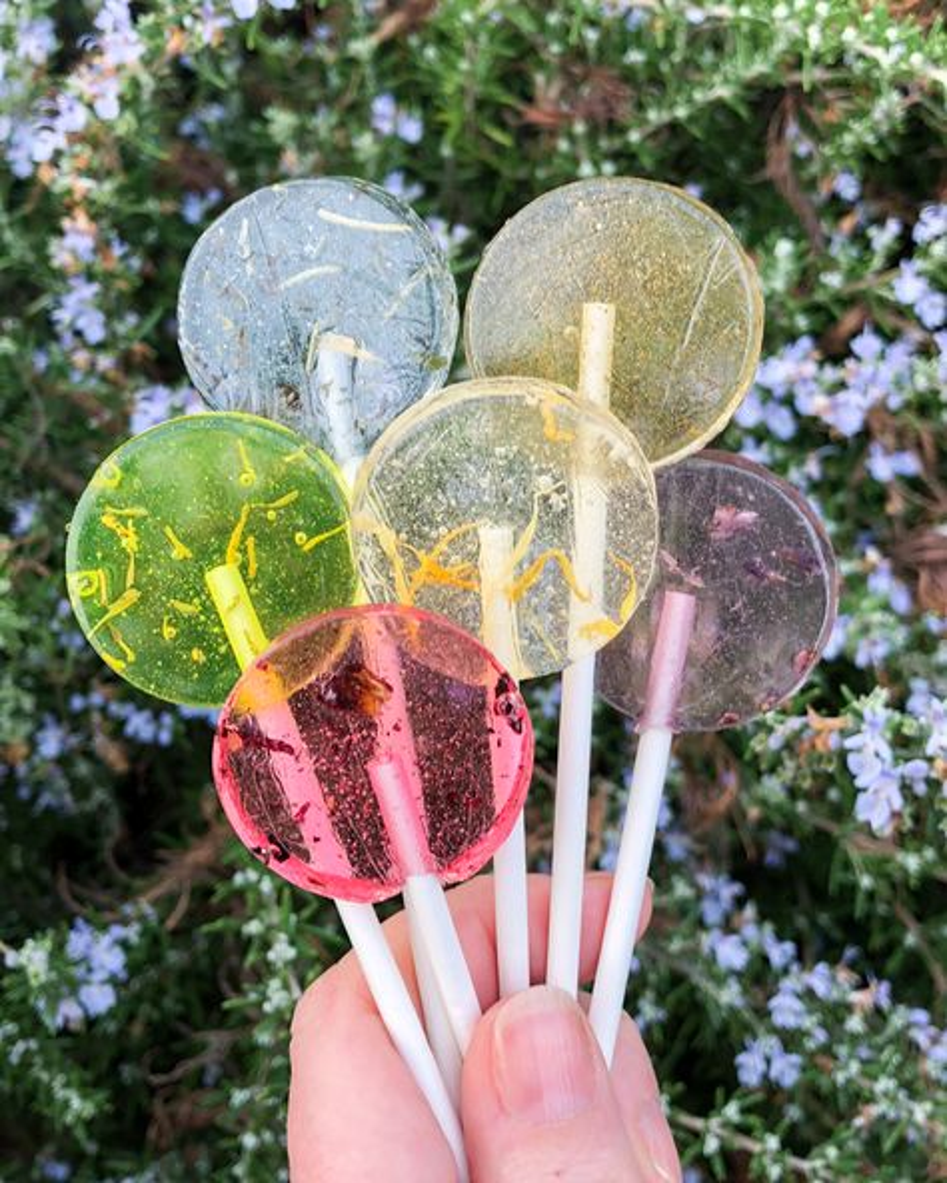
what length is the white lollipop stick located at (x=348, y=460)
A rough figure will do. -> 0.11 m.
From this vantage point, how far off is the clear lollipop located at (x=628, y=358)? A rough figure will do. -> 0.29 m.
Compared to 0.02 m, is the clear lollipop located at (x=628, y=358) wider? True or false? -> True.
